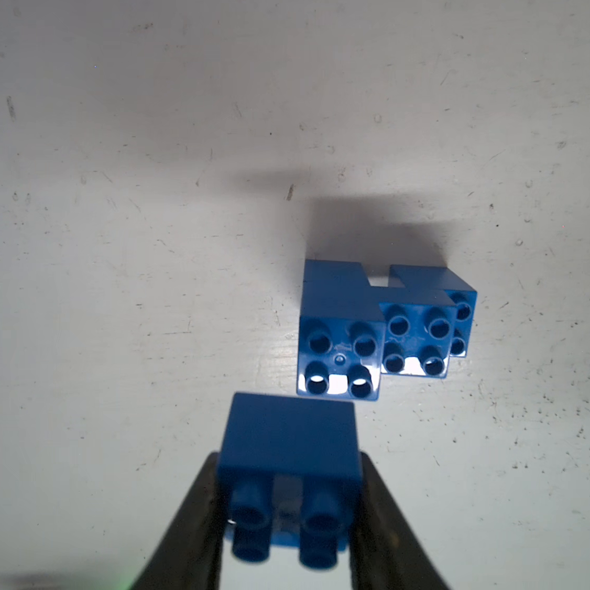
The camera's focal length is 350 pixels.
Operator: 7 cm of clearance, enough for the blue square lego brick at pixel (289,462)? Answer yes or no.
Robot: Yes
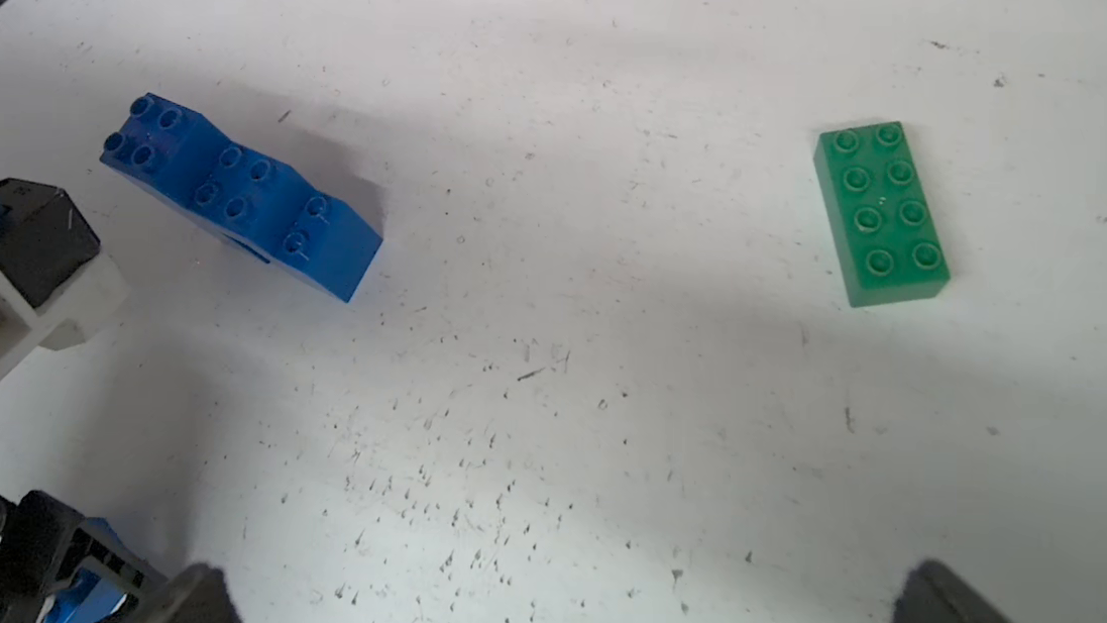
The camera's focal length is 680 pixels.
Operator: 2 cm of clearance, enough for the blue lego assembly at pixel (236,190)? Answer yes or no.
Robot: No
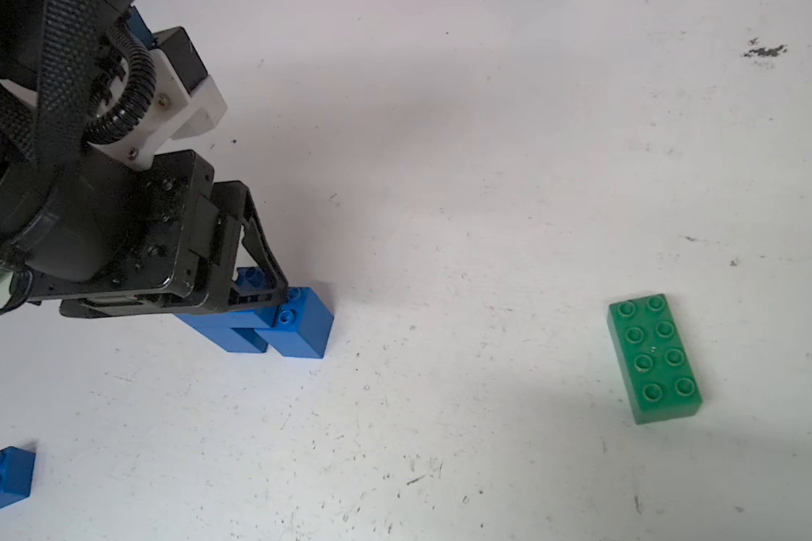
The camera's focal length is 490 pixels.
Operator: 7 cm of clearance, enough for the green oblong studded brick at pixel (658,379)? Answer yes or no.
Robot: Yes
